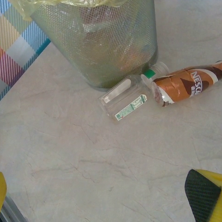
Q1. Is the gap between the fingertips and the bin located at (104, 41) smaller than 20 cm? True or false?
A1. False.

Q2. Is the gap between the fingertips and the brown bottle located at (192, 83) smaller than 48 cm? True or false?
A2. True.

